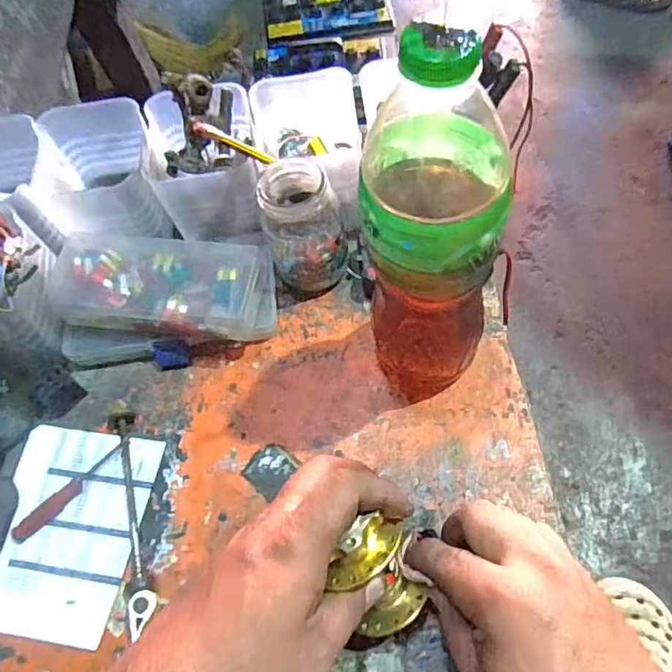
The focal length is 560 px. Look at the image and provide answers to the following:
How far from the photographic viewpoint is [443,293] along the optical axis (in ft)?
1.016

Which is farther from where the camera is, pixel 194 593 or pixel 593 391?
pixel 593 391

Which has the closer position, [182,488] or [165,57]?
[182,488]

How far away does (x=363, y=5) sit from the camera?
1.131m

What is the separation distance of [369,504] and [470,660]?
9.6 cm

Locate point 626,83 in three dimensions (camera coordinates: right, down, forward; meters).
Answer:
(0.674, -0.586, 1.255)

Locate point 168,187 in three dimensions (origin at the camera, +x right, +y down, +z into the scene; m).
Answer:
(-0.133, -0.119, 0.460)

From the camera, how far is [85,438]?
1.458ft

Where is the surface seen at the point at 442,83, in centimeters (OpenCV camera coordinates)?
(4.1, -9.7, 21.3)

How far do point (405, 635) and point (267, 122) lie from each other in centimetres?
41.4

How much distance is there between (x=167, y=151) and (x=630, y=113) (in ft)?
3.621

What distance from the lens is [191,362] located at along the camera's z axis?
47.1 centimetres

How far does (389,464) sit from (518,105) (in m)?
1.127

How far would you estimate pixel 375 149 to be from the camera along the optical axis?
30.0 cm

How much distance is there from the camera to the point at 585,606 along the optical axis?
0.274 m

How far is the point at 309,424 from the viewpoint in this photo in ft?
1.410

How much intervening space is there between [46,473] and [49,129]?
0.284 meters

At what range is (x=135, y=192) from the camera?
0.475 metres

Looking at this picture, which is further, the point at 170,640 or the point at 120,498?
the point at 120,498

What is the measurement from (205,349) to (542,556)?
0.303 meters

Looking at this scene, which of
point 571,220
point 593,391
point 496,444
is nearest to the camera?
point 496,444

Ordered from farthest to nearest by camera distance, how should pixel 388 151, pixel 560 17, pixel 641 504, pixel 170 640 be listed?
pixel 560 17, pixel 641 504, pixel 388 151, pixel 170 640

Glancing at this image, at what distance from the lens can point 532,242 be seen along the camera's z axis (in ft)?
3.454
